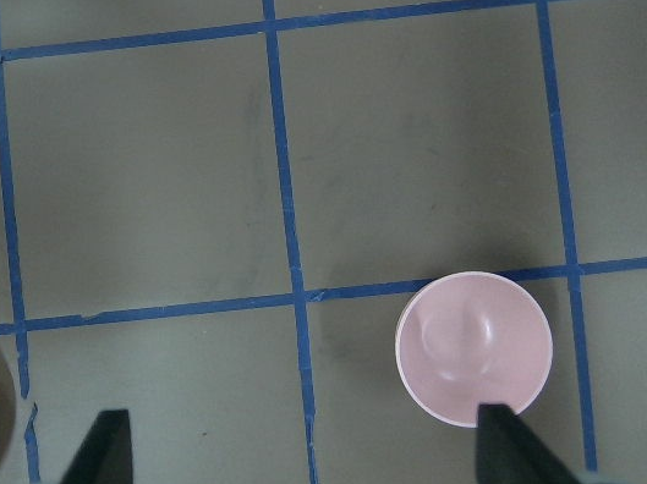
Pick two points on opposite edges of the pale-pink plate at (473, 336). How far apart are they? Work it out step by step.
Physical size ≈ 12.0 cm
Edge pixels: (399, 369), (547, 325)
Apparent size = √((547 − 399)² + (369 − 325)²) = 154 px
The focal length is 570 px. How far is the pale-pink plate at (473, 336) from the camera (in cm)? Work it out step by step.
Distance from the camera = focal length × physical size ÷ apparent size = 570 × 12.0 ÷ 154 = 44.4 cm
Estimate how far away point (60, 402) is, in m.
0.49
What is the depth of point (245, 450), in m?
0.48
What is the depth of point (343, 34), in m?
0.49
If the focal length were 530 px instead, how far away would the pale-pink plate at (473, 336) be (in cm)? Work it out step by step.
Distance from the camera = focal length × physical size ÷ apparent size = 530 × 12.0 ÷ 154 = 41.3 cm
